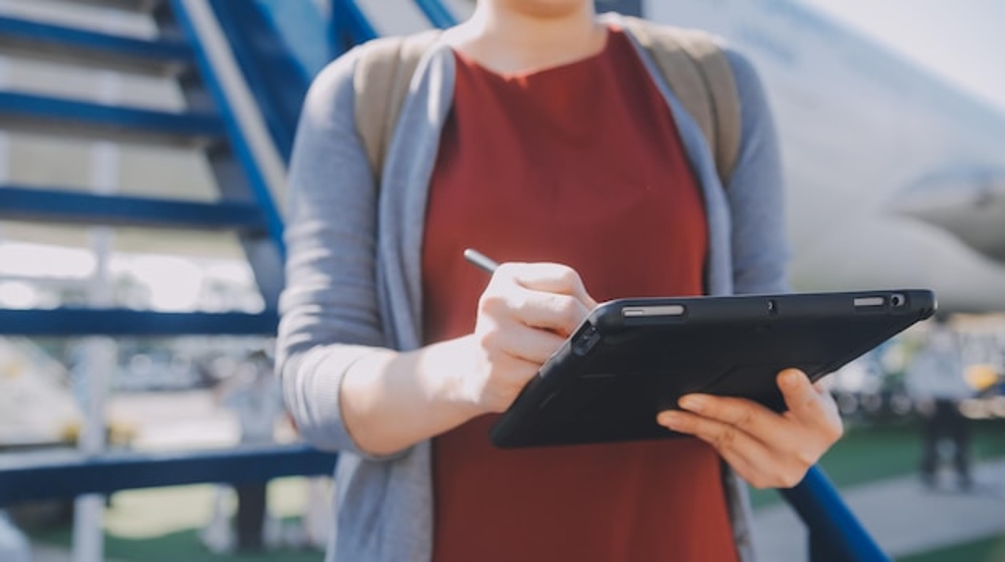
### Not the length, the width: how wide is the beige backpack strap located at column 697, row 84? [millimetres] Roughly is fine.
Roughly 53 millimeters

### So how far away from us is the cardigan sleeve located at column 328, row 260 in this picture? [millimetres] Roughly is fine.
Roughly 1009 millimeters

